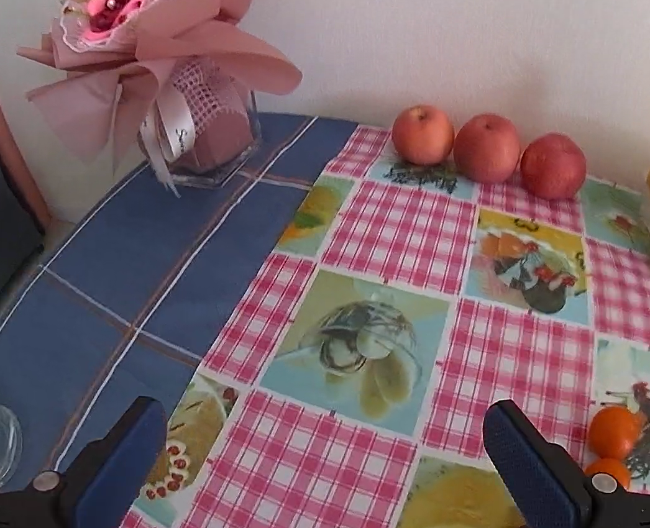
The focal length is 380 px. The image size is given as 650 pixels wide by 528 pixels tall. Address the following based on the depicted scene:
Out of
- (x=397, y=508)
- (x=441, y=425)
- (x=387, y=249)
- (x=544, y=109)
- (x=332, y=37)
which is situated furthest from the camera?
(x=332, y=37)

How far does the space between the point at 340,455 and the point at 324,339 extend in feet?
0.30

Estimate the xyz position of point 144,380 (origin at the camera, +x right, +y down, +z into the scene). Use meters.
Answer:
(-0.146, 0.092, 0.273)

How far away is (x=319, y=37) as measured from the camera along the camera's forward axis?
44.6 cm

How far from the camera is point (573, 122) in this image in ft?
1.24

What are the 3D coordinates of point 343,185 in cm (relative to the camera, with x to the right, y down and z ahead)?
(2.0, -8.4, 40.3)

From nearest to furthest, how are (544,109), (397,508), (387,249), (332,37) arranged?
(397,508)
(387,249)
(544,109)
(332,37)

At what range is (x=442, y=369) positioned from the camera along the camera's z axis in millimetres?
258

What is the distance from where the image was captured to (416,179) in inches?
15.90

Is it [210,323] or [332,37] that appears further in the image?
[332,37]

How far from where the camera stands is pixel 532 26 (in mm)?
326

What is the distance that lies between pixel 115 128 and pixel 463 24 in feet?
1.31

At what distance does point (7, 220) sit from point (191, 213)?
108.0 cm

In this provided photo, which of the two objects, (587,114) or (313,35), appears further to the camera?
(313,35)

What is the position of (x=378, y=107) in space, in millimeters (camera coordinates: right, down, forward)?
(73, -215, 487)

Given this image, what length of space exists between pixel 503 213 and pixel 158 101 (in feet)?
1.16

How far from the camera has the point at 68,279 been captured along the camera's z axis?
0.36 metres

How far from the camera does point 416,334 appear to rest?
0.920 feet

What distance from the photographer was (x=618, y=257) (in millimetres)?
308

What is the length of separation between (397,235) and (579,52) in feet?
1.04

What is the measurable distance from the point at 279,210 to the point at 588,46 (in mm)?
409

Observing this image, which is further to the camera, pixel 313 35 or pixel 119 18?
pixel 313 35

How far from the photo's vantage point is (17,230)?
1.01m
